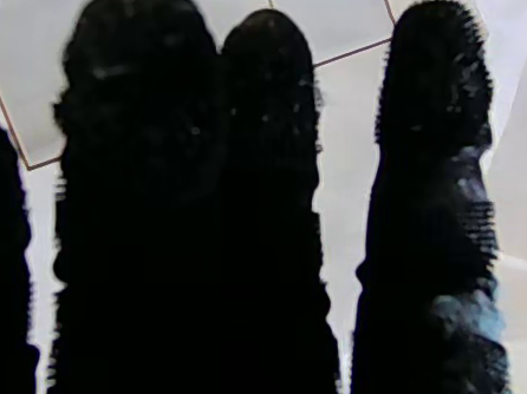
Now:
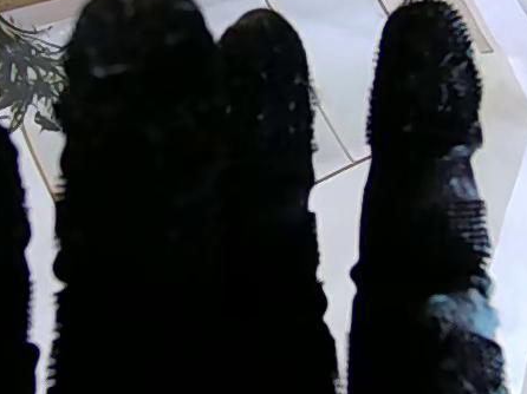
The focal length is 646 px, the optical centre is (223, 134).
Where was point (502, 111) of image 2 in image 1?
hidden
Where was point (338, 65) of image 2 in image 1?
out of view
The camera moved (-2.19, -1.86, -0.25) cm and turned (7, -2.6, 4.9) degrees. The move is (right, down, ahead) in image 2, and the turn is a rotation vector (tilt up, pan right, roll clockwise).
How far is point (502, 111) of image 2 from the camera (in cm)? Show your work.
Match in image 1: hidden, so can't triangulate
Depth ≈ 63.9 cm
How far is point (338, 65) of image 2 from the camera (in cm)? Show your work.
Match in image 1: out of view, so can't triangulate
Depth ≈ 58.6 cm
